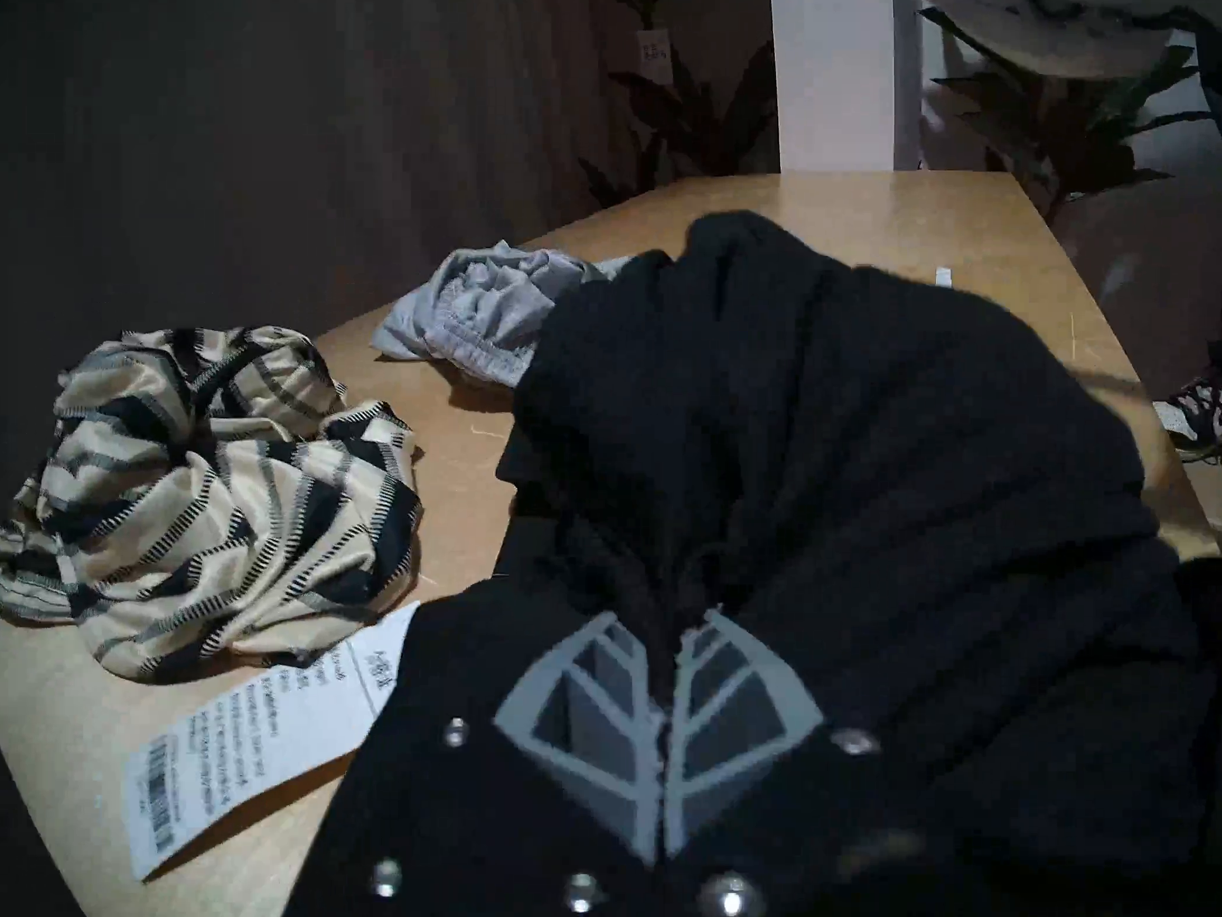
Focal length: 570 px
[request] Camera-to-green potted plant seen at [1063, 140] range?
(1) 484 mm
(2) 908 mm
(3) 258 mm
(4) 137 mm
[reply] 2
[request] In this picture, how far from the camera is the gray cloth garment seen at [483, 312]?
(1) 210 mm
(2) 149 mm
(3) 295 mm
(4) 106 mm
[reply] 3
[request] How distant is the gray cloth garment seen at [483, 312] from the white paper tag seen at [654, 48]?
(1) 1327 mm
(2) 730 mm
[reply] 1
